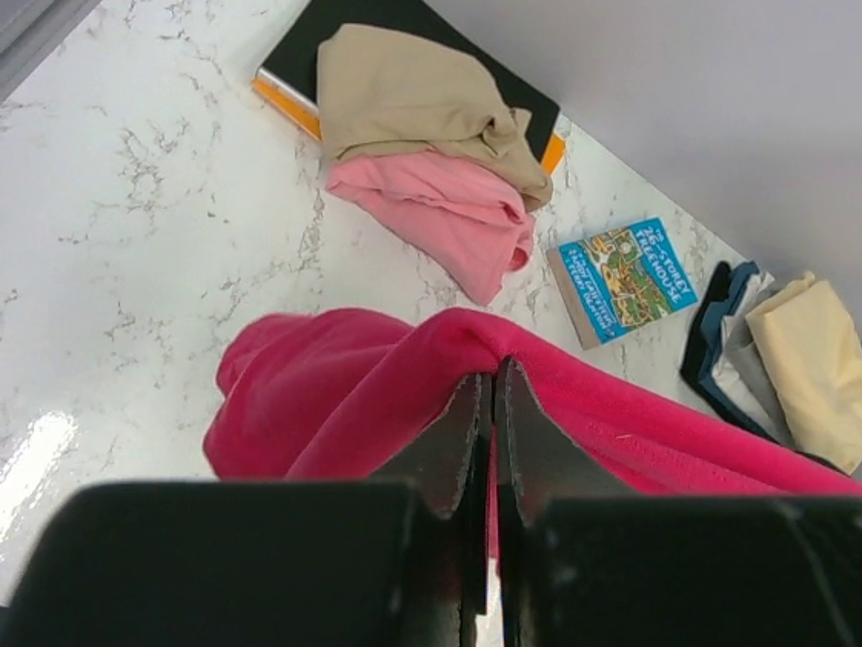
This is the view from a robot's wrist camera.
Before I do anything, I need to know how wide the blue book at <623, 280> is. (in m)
0.127 m

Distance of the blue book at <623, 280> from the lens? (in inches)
30.2 in

